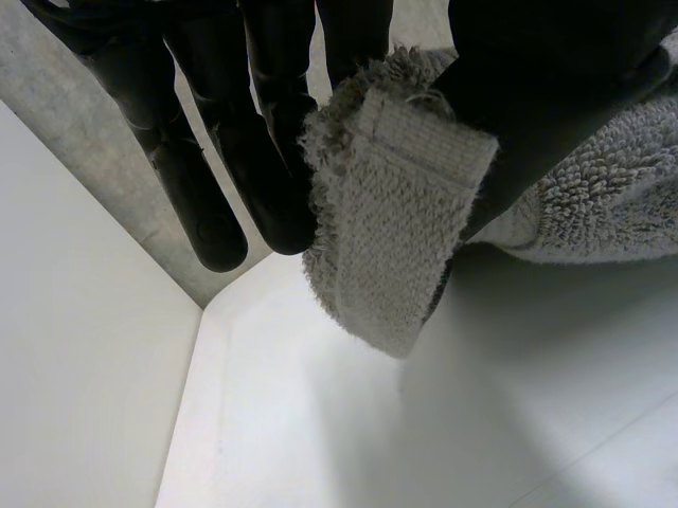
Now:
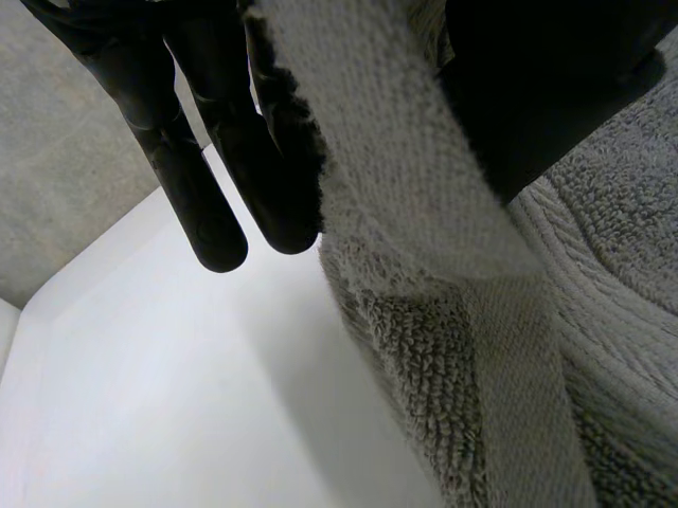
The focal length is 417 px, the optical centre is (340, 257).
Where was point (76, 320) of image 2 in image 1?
[254, 321]
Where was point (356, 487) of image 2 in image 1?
[547, 490]
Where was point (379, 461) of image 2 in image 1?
[571, 472]
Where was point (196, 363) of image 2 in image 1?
[373, 367]
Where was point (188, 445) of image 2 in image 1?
[369, 433]
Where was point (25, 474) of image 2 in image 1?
[221, 437]
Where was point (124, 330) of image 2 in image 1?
[300, 334]
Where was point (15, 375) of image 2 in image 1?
[203, 359]
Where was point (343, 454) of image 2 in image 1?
[531, 460]
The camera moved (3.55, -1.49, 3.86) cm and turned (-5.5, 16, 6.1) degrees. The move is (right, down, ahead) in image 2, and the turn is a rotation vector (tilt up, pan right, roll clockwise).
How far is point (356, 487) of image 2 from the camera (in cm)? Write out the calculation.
Same point in image 1: (547, 490)
Lens distortion: small
Corrected for the turn = (547, 490) rotated by (5.5, -16, -6.1) degrees = (429, 407)
Disparity in y = 407 - 487 = -80 px
Pixels from centre = 407 - 257 = 150 px
Depth = (focal length · move down - pixels from centre · move ahead) / disparity = (417 · (-1.49) - 150 · 3.86) / (-80) = (-621.33 - 579) / (-80) = -1200.33 / (-80) = 15.0 cm
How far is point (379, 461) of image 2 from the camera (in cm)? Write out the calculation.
Same point in image 1: (571, 472)
Lens distortion: small
Corrected for the turn = (571, 472) rotated by (5.5, -16, -6.1) degrees = (446, 388)
Disparity in y = 388 - 461 = -73 px
Pixels from centre = 388 - 257 = 131 px
Depth = (focal length · move down - pixels from centre · move ahead) / disparity = (417 · (-1.49) - 131 · 3.86) / (-73) = (-621.33 - 505.66) / (-73) = -1126.99 / (-73) = 15.4 cm
